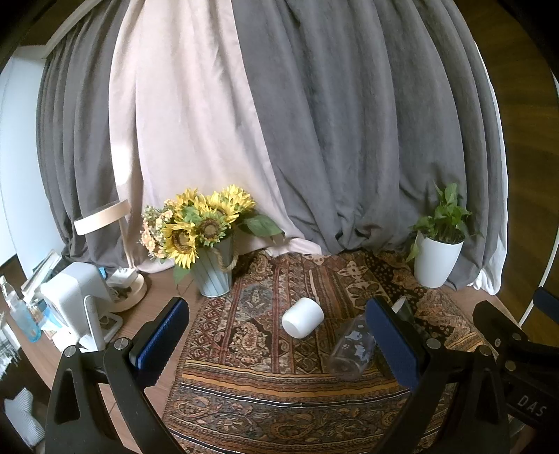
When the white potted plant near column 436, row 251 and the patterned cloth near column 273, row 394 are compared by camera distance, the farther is the white potted plant.
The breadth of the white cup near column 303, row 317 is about 86 millimetres.
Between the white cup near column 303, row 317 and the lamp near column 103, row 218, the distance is 498 millimetres.
